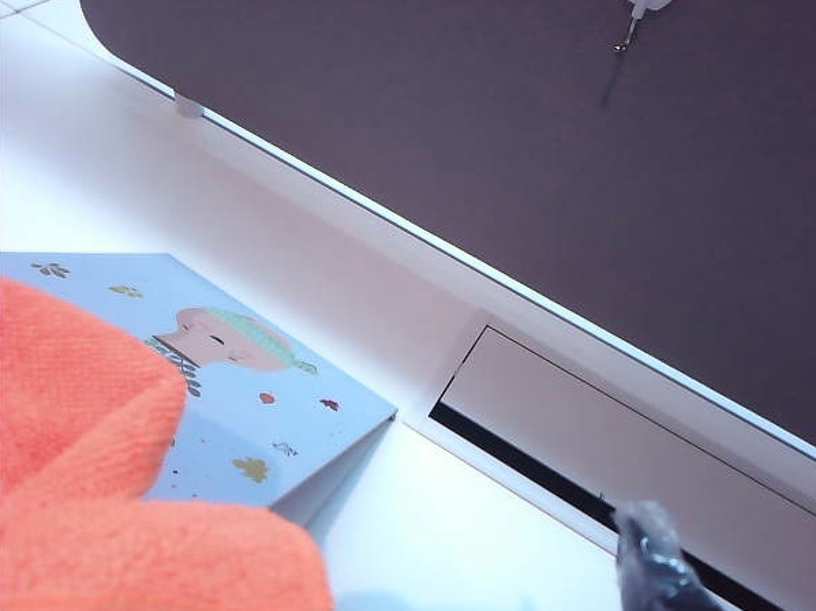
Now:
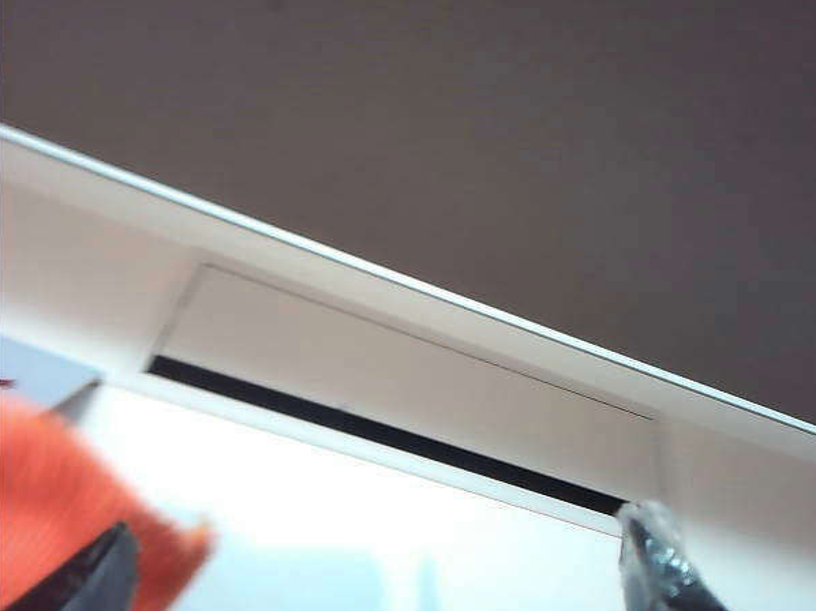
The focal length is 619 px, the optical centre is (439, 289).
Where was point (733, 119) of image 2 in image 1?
out of view
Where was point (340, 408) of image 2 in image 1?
[600, 497]
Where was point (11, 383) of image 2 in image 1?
[336, 406]
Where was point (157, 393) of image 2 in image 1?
[440, 441]
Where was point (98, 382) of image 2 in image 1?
[395, 418]
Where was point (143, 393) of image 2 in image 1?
[429, 438]
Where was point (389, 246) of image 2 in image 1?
[672, 336]
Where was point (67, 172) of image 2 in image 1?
[389, 229]
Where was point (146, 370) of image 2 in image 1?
[433, 416]
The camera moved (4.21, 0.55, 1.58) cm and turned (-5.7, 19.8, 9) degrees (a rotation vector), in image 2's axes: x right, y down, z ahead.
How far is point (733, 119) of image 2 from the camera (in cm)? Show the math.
In image 1: out of view, so can't triangulate
Estimated depth ≈ 34.5 cm
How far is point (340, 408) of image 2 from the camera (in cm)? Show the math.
In image 1: (600, 497)
Lens distortion: small
Without the rotation = (600, 497) rotated by (5.7, -19.8, -9) degrees = (406, 415)
Disparity in x = 406 - 340 = 66 px
Pixels from centre = 406 - 439 = -33 px
Depth = (focal length · move right - pixels from centre · move ahead) / disparity = (619 · 4.21 - (-33) · 1.58) / 66 = (2605.99 - (-52.14)) / 66 = 2658.13 / 66 = 40.3 cm
